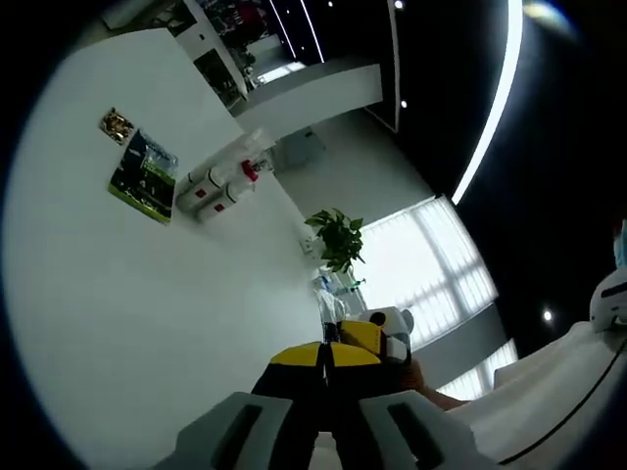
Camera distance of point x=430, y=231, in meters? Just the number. 2.526
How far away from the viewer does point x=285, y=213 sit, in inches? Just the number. 43.6
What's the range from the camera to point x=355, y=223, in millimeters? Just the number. 1234
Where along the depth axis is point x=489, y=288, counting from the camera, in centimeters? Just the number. 212.9
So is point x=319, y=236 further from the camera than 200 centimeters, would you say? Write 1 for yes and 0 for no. 0
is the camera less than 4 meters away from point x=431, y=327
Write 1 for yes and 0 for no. 1
